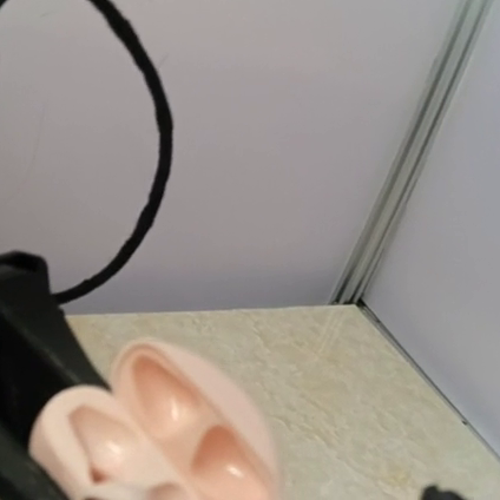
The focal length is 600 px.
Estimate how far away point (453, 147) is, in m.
0.786
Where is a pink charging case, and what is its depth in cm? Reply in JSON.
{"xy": [177, 434], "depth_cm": 12.3}
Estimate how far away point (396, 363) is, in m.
0.788
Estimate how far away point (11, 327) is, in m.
0.155
